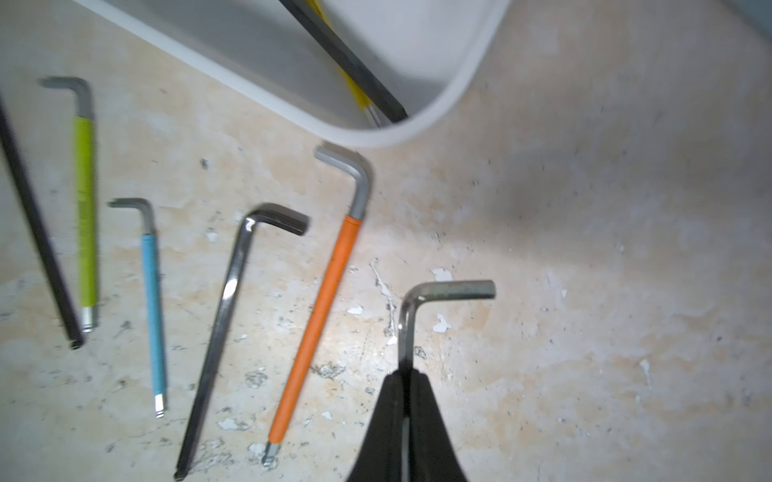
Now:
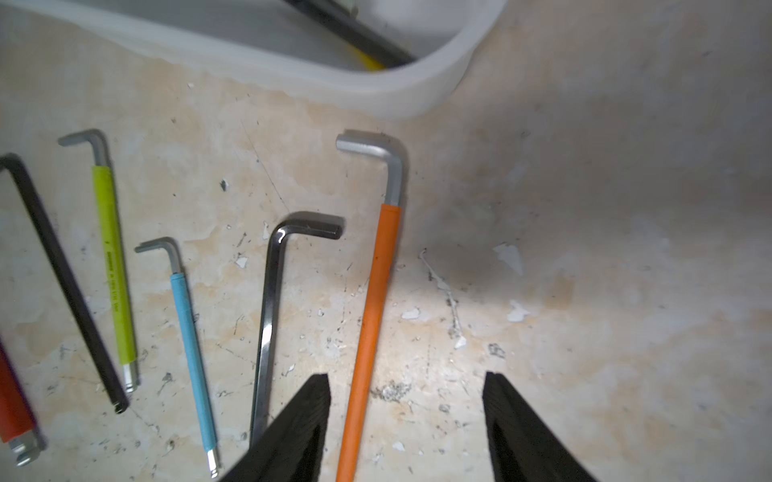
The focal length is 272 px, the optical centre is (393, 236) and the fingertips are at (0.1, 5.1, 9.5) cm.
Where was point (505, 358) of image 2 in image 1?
[425, 359]
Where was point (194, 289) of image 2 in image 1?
[162, 251]
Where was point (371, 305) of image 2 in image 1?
[322, 297]
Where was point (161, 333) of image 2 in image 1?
[125, 284]
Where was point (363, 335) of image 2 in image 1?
[311, 320]
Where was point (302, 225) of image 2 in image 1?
[273, 217]
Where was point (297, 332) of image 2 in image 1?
[253, 307]
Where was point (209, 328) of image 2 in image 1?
[172, 289]
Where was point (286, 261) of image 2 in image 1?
[252, 244]
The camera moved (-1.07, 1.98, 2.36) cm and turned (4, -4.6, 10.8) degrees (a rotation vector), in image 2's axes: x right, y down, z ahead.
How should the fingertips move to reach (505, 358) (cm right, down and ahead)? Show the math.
In image 1: (425, 359)
Lens distortion: small
Without the rotation = (425, 359) rotated by (-4, 4.6, -10.8) degrees = (474, 374)
Disparity in x = 474 − 505 = -31 px
Pixels from centre = 474 − 393 = 81 px
Depth = (focal length × move right − pixels from centre × move ahead) ÷ disparity = (272 × (-1.07) − 81 × 2.36) ÷ (-31) = (-291.04 − 191.16) ÷ (-31) = -482.2 ÷ (-31) = 15.6 cm
Right of the camera ≈ 6.4 cm
Down from the camera ≈ 6.5 cm
From the fingertips = (right, down, depth) − fingertips = (6.4, 6.5, 15.6) − (0.1, 5.1, 9.5) = (6.3, 1.4, 6.1) cm
Is that point where the fingertips would close? no
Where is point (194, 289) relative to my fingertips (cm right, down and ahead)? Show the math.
In image 1: (162, 251)
Lens distortion: small, but non-square pixels can throw off triangulation
Estimated depth ≈ 17.1 cm
Right of the camera ≈ -12.6 cm
Down from the camera ≈ 3.1 cm
From the fingertips = (right, down, depth) − fingertips = (-12.6, 3.1, 17.1) − (0.1, 5.1, 9.5) = (-12.7, -2.0, 7.6) cm
Is that point where the fingertips would close? no
